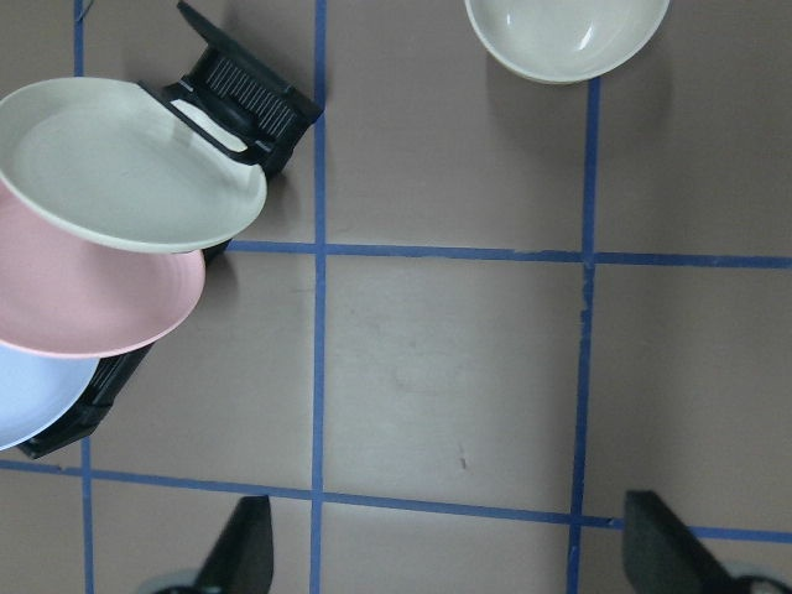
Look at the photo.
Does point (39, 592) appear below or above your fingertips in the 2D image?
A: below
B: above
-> A
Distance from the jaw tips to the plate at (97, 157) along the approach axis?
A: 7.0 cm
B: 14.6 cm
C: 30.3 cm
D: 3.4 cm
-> C
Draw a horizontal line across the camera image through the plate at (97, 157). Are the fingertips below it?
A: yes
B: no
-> A
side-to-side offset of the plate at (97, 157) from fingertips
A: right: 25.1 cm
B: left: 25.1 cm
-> B
